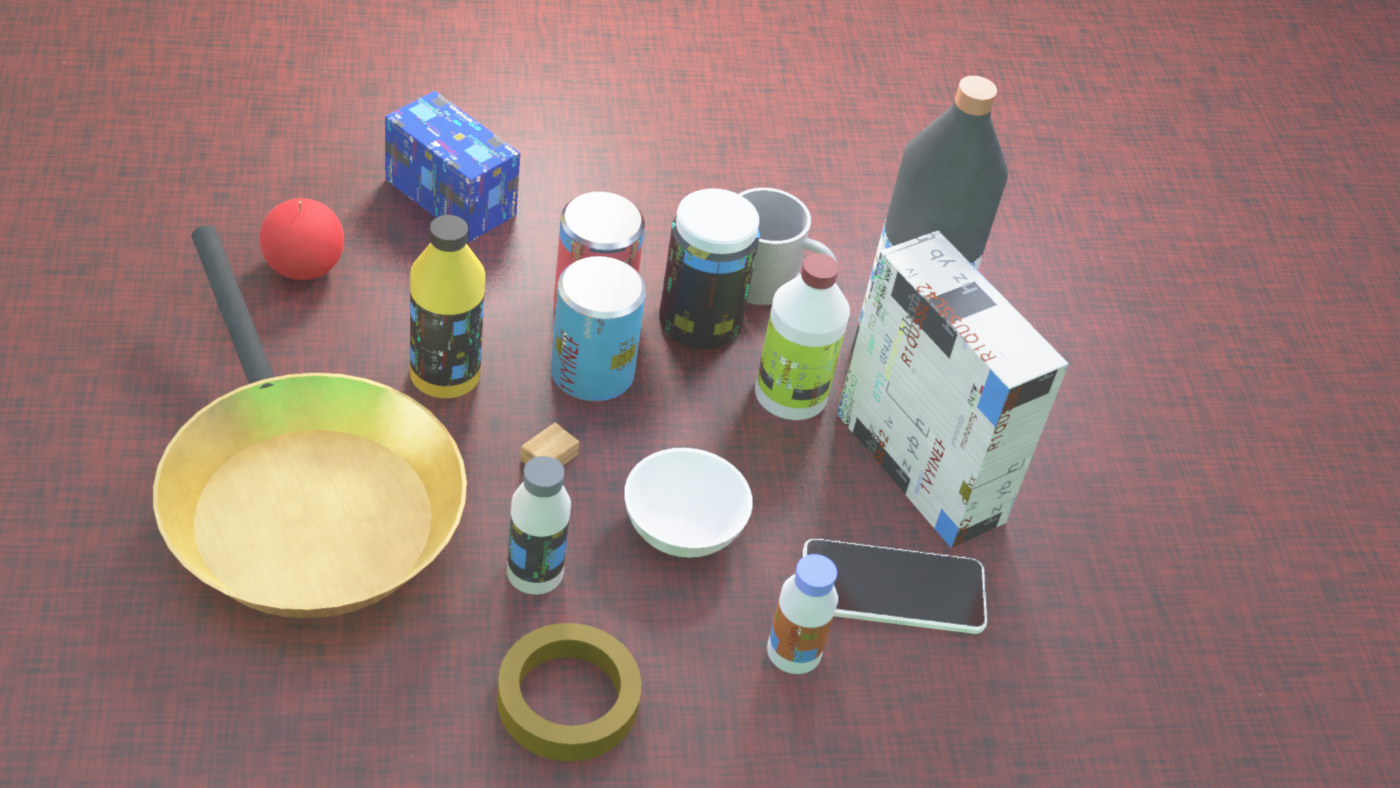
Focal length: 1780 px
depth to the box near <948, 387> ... 5 ft.
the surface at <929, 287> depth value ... 5 ft.
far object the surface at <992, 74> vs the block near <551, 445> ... The surface at <992, 74>.
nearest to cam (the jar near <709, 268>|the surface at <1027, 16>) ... The jar near <709, 268>.
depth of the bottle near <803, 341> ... 5 ft.
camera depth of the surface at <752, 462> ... 5 ft.
